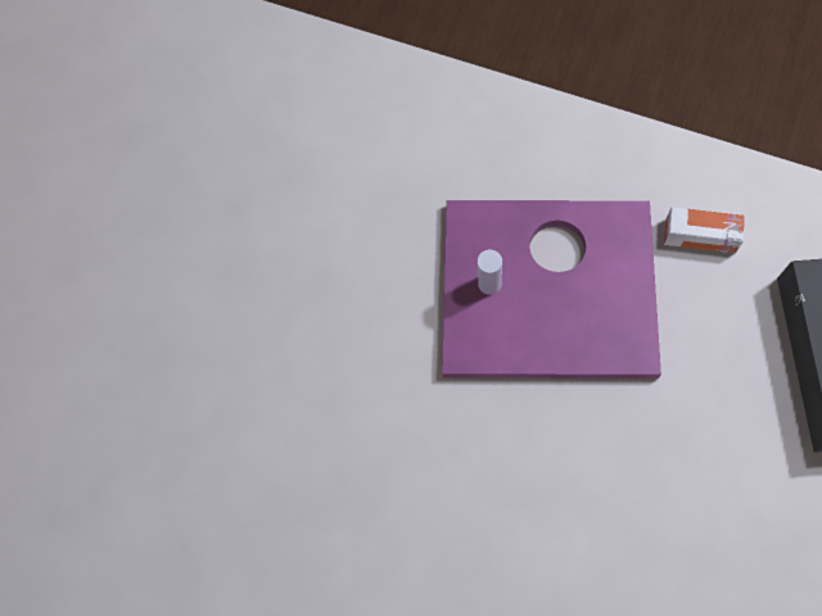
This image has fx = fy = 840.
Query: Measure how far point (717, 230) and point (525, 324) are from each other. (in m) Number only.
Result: 0.176
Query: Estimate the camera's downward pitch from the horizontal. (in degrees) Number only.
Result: 70
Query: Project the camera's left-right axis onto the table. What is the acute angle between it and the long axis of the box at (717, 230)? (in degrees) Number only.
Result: 9
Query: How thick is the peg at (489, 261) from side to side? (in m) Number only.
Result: 0.019
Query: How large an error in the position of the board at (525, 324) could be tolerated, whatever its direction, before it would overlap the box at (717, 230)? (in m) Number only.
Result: 0.012
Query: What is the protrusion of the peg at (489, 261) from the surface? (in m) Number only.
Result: 0.048
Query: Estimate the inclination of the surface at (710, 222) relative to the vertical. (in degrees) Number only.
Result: 90
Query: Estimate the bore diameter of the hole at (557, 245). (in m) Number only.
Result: 0.047
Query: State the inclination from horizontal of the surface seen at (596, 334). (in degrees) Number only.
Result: 0
